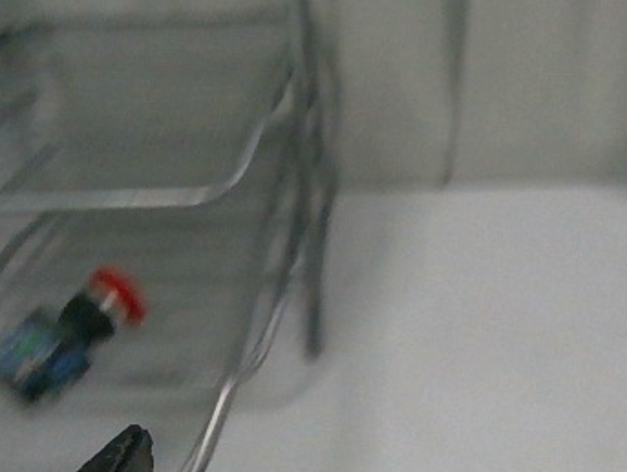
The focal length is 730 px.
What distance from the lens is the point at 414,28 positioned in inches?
25.73

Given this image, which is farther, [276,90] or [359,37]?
[359,37]

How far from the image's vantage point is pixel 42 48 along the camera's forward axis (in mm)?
677

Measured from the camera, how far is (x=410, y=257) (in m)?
0.625

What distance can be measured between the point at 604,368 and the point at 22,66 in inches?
22.11

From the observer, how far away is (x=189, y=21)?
25.69 inches

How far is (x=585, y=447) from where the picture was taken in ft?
1.406

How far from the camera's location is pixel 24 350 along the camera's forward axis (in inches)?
14.43

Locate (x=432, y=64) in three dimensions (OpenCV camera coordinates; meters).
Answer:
(0.110, -0.157, 0.670)

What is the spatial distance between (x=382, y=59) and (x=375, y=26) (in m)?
0.031

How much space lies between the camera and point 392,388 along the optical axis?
488mm

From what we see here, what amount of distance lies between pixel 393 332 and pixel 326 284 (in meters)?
0.081

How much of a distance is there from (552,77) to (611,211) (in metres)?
0.137

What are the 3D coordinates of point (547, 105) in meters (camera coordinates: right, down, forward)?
(0.222, -0.124, 0.680)

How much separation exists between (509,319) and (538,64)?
25.4 centimetres

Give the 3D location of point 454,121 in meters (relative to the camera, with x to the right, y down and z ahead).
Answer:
(0.136, -0.110, 0.698)

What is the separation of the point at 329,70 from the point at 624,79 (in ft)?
0.893

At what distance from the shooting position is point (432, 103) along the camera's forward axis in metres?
0.690

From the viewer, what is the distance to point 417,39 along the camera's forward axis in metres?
0.658

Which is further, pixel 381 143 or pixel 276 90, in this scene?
pixel 381 143

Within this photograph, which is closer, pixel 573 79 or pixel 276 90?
pixel 276 90
